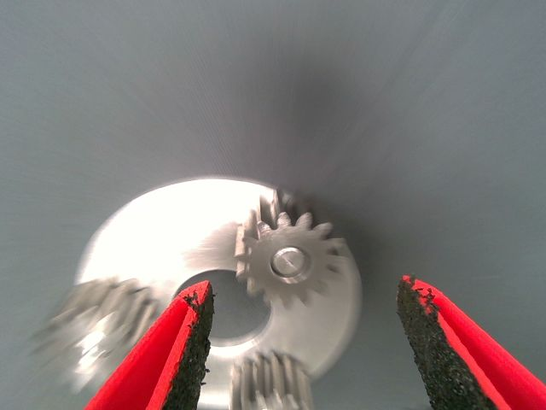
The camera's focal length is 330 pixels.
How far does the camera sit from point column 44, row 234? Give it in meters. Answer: 0.150 meters
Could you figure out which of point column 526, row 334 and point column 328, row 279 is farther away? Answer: point column 526, row 334
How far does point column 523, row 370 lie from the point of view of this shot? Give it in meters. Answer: 0.061 meters
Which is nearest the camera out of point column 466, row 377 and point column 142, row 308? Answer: point column 466, row 377
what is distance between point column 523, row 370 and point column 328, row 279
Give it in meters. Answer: 0.072 meters
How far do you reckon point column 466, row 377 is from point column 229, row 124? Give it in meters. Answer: 0.117 meters
